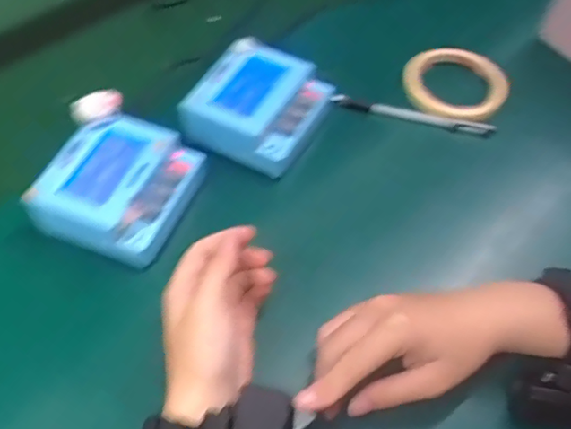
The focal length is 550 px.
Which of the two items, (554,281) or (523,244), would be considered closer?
(554,281)

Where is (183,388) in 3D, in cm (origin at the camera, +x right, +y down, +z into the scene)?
(-6.1, 10.3, 32.3)

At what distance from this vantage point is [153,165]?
43.4 cm

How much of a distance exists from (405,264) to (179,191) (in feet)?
0.910

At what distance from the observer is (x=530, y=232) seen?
540mm

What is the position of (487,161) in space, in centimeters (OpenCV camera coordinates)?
(18.8, -4.9, 51.8)

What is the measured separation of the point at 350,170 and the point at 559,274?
23.4 centimetres

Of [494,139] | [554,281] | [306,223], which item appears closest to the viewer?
[554,281]

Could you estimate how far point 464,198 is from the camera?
54.3 centimetres

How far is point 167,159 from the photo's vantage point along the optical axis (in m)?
0.443

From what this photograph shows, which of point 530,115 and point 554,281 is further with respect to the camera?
point 530,115

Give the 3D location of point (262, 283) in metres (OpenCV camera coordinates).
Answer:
(-0.016, 0.047, 0.375)

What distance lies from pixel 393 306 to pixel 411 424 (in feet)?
0.323

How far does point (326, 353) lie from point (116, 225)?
7.04 inches

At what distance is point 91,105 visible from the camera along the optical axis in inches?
17.10

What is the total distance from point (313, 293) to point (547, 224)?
24.8 cm

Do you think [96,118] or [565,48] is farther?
[565,48]

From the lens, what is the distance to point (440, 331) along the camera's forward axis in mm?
339

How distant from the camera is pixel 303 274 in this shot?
2.007ft

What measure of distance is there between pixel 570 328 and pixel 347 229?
0.884ft

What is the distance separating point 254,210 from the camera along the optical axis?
0.592 m

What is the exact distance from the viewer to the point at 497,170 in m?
0.519

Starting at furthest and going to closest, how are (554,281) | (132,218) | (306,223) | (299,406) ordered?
(306,223), (132,218), (554,281), (299,406)
